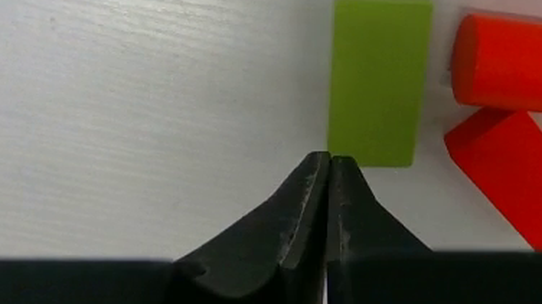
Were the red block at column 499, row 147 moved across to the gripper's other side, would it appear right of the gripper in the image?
no
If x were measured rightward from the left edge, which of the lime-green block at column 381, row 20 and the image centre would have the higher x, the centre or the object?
the object
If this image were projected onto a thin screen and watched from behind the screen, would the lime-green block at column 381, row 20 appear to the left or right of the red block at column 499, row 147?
right
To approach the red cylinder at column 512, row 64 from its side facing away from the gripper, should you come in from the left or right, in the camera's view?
right
